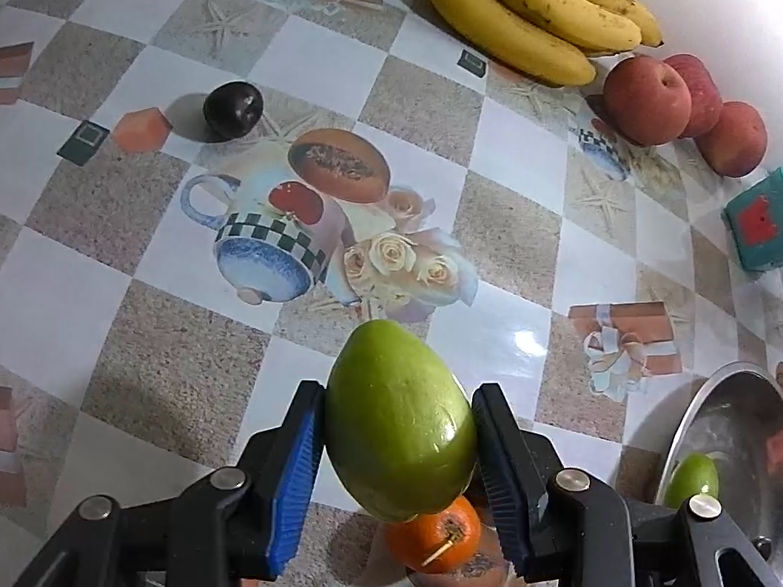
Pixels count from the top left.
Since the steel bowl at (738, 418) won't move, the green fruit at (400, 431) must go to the right in the image to meet it.
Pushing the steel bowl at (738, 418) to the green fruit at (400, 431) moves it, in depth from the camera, closer
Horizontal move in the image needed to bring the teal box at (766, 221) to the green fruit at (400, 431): left.
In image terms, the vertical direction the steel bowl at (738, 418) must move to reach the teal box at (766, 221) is up.
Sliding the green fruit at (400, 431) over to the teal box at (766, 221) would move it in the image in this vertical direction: up.
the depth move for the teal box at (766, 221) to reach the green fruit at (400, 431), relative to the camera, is closer
